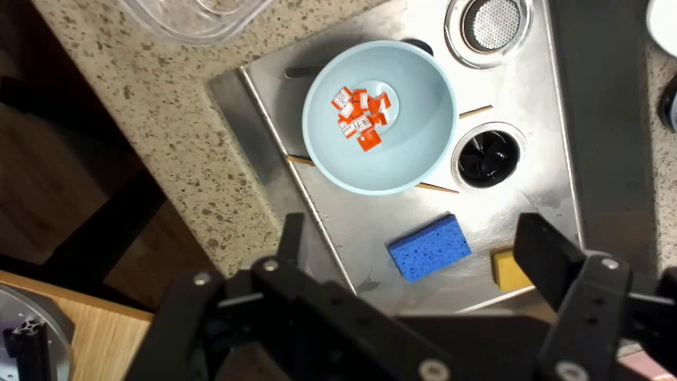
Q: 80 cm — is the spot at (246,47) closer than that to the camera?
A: yes
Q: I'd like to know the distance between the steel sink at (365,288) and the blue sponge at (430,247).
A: 13.0 cm
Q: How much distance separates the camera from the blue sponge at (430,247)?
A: 61.1 cm
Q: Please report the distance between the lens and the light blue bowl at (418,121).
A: 50.1 cm
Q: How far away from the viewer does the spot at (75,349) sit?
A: 54.4 cm
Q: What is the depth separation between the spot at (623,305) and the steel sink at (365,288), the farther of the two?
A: 55.8 cm
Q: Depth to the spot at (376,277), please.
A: 64.2 cm
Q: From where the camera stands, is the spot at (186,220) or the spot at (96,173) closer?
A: the spot at (186,220)
